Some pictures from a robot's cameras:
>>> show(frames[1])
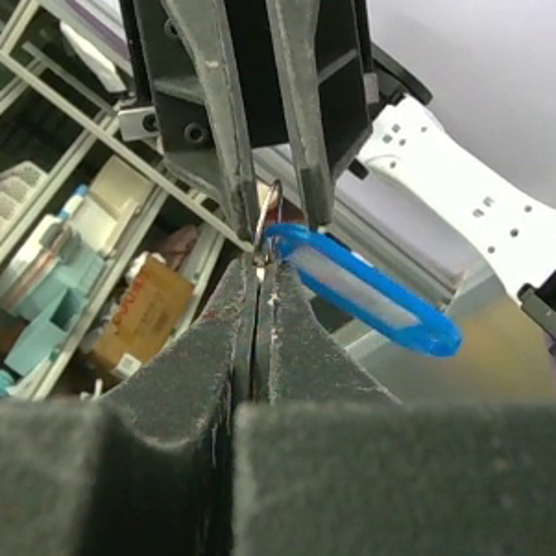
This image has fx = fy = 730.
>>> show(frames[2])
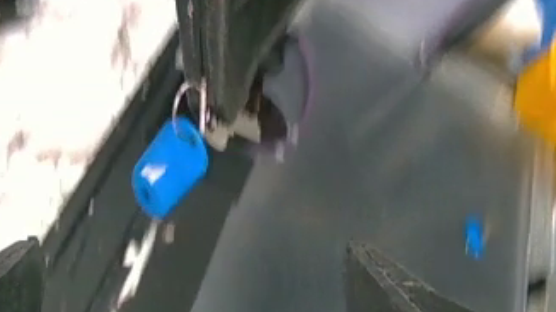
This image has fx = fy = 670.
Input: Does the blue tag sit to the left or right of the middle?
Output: left
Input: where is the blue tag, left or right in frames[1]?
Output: right
